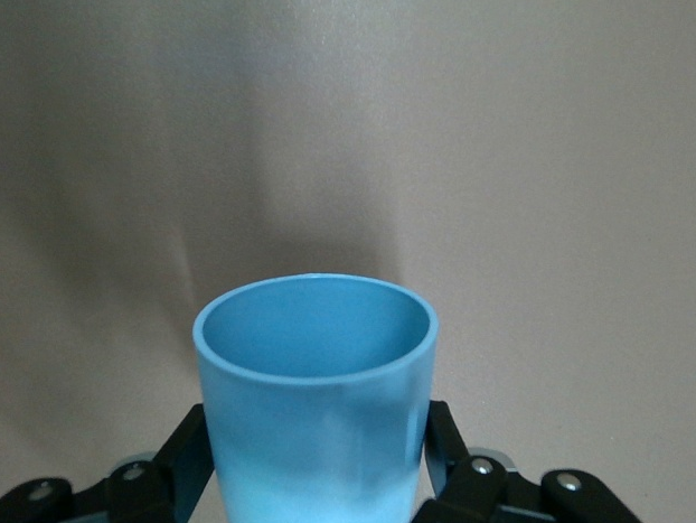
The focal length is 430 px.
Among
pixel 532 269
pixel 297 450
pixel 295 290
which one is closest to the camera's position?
pixel 297 450

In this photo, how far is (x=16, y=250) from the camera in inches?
6.86

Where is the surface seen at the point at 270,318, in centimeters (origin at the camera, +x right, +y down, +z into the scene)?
(-3.0, 2.2, 16.8)

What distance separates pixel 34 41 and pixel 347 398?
0.587 feet

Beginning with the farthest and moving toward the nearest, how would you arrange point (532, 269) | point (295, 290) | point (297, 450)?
point (532, 269) > point (295, 290) > point (297, 450)

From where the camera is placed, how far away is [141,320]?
0.599ft

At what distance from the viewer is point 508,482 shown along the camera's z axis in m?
0.104

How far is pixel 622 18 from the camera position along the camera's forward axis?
7.56 inches

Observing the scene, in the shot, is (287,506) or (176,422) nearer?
(287,506)

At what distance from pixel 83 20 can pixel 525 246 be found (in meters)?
0.206

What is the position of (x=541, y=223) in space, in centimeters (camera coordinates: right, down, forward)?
(8.8, -1.7, 19.5)

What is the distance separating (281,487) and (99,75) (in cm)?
16.7

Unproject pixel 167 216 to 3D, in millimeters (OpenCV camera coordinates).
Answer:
(-75, -19, 179)

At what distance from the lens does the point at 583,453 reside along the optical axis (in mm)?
212

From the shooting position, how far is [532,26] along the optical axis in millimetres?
184

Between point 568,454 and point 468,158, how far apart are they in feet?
0.502

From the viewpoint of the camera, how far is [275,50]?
17.6 cm

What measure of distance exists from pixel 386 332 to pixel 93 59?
0.157 m

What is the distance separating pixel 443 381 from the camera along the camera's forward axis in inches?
7.89

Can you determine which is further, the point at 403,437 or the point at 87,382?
the point at 87,382

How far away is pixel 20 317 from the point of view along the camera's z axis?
0.177 metres

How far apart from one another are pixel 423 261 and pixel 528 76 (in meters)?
0.092

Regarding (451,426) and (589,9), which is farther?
(589,9)
